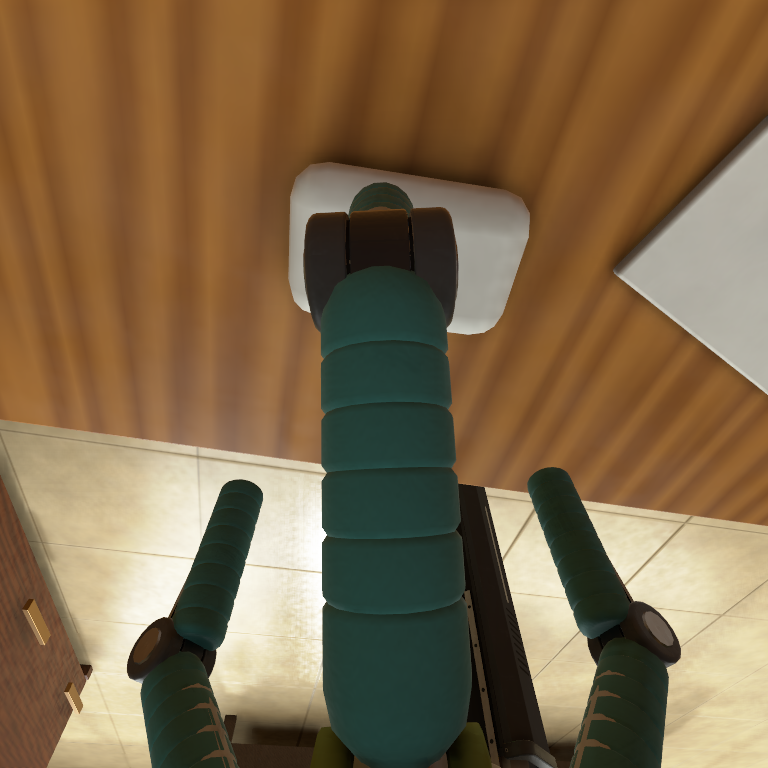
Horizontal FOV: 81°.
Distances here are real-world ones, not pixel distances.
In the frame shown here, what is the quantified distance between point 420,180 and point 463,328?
65 millimetres

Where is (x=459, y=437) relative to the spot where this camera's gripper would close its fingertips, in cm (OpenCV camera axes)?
(4.5, 2.4, 15.0)

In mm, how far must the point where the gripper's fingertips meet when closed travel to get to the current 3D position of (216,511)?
60

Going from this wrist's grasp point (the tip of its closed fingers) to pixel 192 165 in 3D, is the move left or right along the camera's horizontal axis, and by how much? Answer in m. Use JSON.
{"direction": "left", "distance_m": 0.082}

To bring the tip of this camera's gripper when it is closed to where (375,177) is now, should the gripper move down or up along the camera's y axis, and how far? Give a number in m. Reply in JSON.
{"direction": "up", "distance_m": 0.088}

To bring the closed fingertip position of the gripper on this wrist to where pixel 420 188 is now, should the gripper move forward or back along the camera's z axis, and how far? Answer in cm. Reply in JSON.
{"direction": "forward", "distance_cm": 4.0}

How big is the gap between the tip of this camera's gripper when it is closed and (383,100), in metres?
0.127

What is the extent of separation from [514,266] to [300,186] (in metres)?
0.092

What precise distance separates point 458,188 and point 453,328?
0.192 feet

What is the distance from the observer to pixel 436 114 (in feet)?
0.586

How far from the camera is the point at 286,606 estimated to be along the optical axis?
205.1cm

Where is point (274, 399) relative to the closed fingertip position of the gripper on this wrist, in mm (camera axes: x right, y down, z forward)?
(-66, -1, 130)

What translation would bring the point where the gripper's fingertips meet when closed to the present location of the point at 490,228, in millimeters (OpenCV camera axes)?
(40, -70, 44)

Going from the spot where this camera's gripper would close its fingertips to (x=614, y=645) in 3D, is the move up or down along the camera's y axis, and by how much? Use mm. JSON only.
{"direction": "down", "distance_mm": 51}

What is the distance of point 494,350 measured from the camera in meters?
0.244

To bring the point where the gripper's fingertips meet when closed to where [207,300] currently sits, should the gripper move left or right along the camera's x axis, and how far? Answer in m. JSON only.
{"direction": "left", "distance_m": 0.090}

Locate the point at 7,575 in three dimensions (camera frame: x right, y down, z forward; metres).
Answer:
(-1.309, 0.666, 1.567)

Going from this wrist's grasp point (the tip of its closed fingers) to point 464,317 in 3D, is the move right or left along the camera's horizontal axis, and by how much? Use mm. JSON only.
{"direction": "right", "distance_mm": 33}

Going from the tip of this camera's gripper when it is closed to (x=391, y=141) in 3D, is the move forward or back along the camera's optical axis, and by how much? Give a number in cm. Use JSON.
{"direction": "forward", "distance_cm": 5.1}

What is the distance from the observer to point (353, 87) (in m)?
0.173
